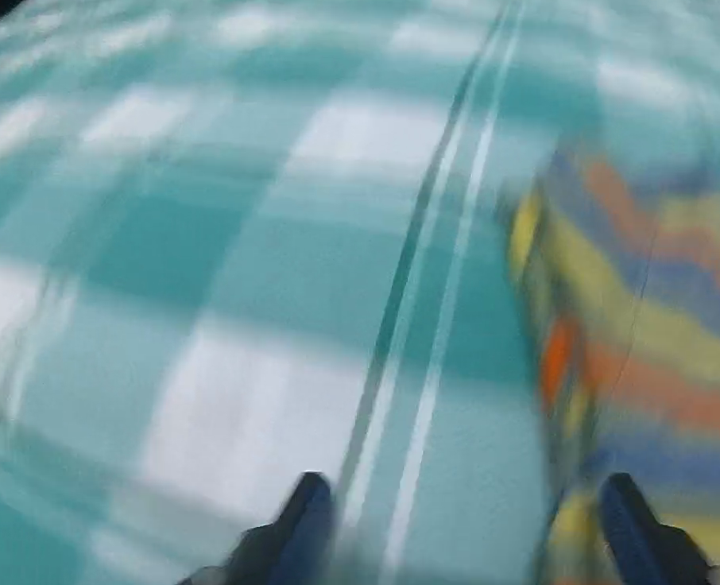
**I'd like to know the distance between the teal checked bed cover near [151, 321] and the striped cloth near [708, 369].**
It comes to 10.0 inches.

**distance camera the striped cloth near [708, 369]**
7.0 inches from the camera.

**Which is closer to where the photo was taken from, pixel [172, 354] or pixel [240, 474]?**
pixel [240, 474]

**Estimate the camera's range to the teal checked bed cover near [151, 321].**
It's 8.3 inches away.

